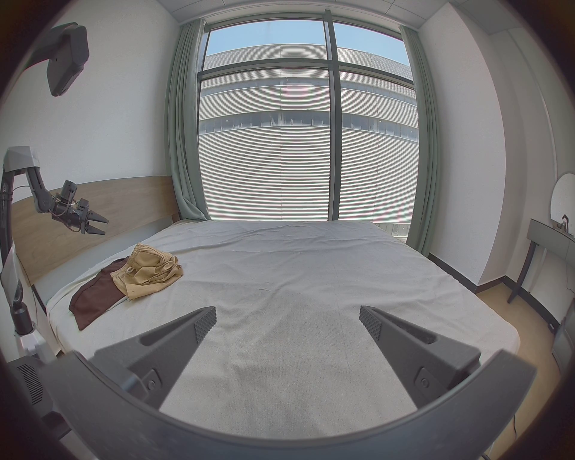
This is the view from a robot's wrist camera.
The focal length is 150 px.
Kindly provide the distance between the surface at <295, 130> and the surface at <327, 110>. 39.9 centimeters
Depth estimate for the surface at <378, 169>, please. 132.9 centimeters
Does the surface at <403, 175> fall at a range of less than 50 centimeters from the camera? No
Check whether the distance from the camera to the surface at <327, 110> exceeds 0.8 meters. Yes
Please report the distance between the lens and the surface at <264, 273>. 61.6 centimeters
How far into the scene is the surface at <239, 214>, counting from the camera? 154.6 centimeters
